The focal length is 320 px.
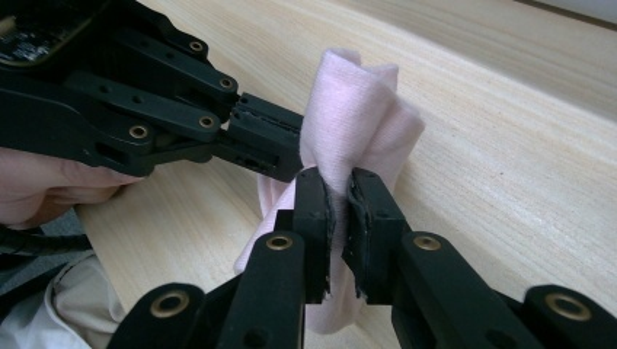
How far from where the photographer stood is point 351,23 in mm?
190

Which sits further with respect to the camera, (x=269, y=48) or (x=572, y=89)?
(x=269, y=48)

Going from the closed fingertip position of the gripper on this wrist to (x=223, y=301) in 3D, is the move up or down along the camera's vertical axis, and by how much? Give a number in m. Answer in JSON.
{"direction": "down", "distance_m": 0.018}

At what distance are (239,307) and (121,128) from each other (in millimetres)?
77

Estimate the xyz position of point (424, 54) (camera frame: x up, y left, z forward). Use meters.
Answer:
(0.063, -0.061, 0.166)

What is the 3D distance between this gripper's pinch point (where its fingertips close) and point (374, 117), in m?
0.035

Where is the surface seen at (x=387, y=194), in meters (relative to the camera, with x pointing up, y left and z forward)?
(-0.005, -0.020, 0.078)

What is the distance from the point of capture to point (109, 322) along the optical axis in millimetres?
202

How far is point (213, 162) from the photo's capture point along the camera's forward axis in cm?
17.5

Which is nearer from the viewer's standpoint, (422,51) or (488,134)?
(488,134)

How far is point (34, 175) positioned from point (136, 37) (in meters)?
0.063

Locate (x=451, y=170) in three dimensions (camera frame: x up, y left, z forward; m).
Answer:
(0.001, -0.063, 0.137)

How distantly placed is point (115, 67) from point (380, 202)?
0.381ft

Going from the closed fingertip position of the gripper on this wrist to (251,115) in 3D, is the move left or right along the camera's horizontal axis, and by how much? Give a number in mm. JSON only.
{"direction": "left", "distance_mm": 30}

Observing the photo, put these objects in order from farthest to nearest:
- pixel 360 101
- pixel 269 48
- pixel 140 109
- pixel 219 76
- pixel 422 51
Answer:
pixel 269 48 → pixel 422 51 → pixel 219 76 → pixel 140 109 → pixel 360 101

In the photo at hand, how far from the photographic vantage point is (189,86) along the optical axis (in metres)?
0.128

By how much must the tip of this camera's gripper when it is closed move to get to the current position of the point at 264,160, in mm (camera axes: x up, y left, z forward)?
(12, 26, 9)

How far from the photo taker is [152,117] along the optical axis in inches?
4.08

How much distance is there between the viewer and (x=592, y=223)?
0.115m

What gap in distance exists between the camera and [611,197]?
117mm

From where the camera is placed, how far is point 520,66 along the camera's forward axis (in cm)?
14.8

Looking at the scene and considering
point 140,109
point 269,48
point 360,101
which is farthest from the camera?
point 269,48

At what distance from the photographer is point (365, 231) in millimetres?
70

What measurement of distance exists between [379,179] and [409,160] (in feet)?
0.214

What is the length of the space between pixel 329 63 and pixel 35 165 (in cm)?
11.0

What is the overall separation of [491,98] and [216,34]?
18.0 cm

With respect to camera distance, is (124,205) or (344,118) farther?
(124,205)
